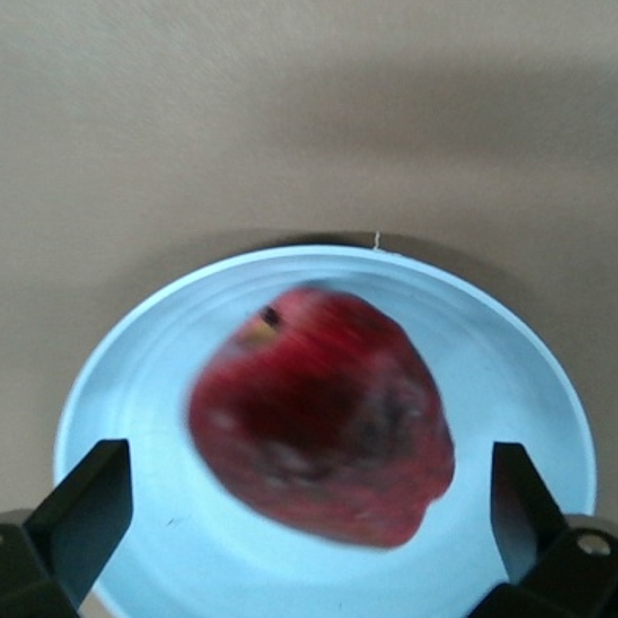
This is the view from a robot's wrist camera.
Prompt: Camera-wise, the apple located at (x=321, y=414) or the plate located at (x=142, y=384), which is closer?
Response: It looks like the apple is nearer.

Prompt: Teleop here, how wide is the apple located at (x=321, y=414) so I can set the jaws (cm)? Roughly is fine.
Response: About 9cm.

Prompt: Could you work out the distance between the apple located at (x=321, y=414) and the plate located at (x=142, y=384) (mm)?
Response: approx 76mm

